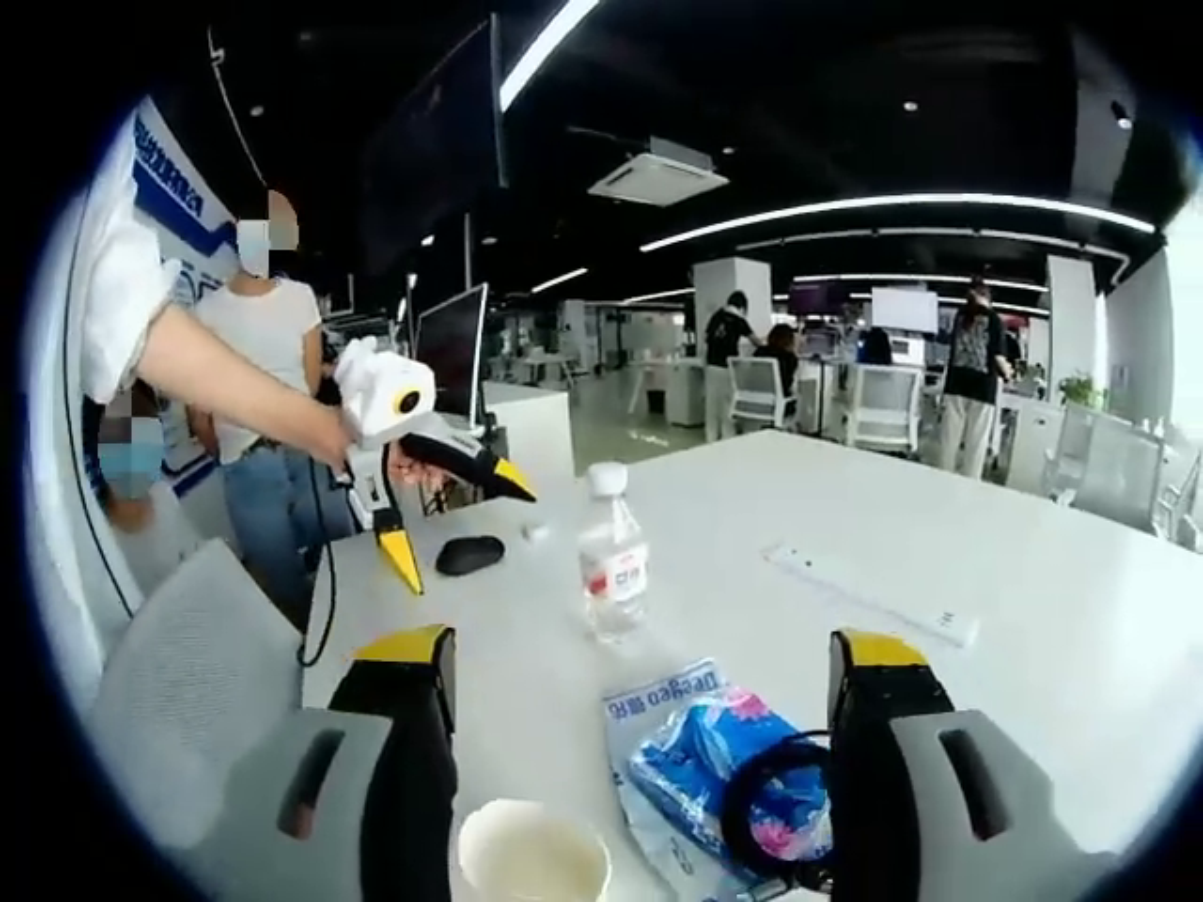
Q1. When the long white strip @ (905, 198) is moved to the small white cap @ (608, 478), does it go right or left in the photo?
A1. Left

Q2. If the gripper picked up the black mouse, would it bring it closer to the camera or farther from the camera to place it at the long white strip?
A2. Farther

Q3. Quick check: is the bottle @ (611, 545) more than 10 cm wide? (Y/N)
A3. N

